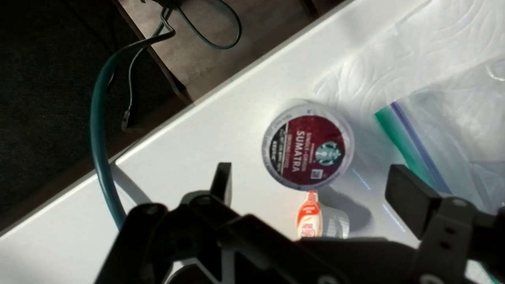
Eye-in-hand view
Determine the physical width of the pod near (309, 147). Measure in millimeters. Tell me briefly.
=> Just about 50 mm.
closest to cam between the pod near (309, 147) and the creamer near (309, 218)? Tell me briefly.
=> The pod.
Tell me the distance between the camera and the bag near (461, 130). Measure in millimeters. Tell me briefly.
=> About 199 mm from the camera.
